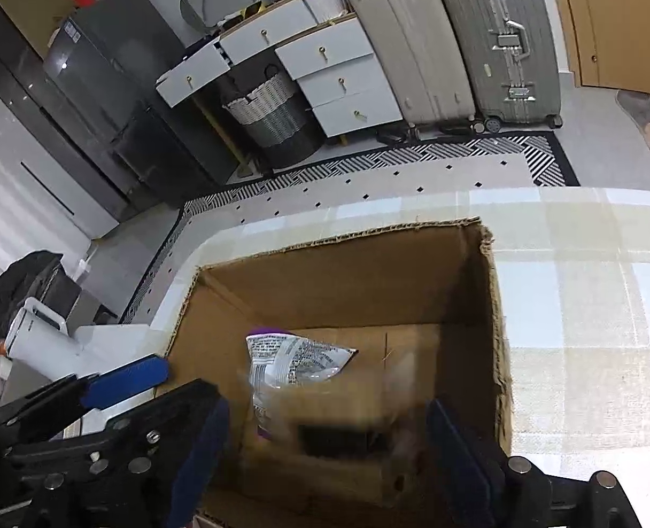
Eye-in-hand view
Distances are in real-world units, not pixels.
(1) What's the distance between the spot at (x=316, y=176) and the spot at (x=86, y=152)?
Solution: 199 centimetres
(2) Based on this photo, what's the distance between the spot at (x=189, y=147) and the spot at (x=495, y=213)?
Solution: 198 centimetres
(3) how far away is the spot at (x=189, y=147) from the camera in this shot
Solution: 185 centimetres
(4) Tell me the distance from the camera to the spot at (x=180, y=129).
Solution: 177 centimetres
